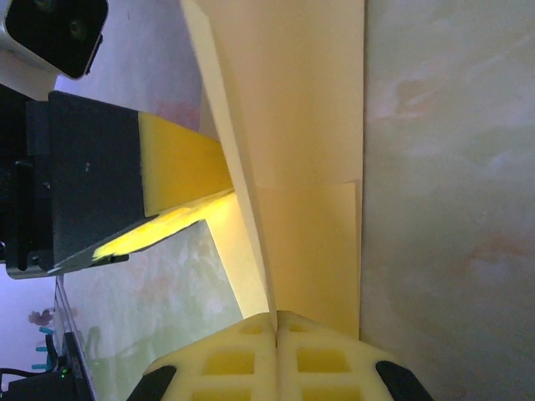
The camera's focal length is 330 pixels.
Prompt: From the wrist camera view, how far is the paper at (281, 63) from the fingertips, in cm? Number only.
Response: 9.0

